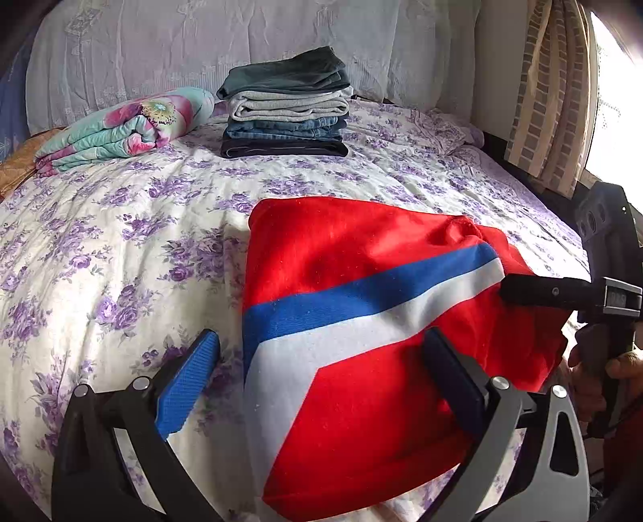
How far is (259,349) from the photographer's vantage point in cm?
9.7

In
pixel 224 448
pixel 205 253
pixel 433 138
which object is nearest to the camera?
pixel 224 448

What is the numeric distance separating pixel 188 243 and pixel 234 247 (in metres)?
0.043

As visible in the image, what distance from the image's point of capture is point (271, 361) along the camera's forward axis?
93 millimetres

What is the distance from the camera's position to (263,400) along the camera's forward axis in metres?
0.083

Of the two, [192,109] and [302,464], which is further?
[192,109]

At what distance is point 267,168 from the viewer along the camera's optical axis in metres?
0.345

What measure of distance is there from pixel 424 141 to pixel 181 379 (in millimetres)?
863

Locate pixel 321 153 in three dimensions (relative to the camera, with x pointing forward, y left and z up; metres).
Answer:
(0.458, -0.004, 0.217)

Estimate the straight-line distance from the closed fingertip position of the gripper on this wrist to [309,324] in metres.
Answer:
0.027

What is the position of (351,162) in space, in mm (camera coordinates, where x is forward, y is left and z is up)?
(424, -59, 186)

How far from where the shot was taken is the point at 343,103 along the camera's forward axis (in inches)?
16.03

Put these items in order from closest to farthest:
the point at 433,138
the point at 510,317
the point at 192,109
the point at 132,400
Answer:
the point at 132,400
the point at 510,317
the point at 192,109
the point at 433,138

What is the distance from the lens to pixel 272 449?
0.069 metres

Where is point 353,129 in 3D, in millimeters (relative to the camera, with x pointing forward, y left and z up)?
(637, -98, 387)

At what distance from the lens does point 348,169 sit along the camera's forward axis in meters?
0.384

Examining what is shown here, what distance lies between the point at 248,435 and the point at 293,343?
4.4cm

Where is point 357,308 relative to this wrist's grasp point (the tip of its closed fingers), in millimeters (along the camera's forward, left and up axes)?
(-17, -18, 14)

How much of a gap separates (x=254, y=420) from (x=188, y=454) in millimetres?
38

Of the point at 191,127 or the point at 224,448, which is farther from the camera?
the point at 191,127

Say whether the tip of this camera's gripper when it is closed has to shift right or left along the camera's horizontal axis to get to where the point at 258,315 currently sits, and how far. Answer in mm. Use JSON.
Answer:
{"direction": "left", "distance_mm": 28}

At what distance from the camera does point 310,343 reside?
99mm

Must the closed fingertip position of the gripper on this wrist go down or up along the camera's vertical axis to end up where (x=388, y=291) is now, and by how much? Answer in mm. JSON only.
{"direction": "up", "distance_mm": 20}

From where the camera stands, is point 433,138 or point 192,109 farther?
point 433,138

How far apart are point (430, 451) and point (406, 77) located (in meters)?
0.986

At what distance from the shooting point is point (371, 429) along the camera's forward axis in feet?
0.248

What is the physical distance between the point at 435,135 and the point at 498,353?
861 mm
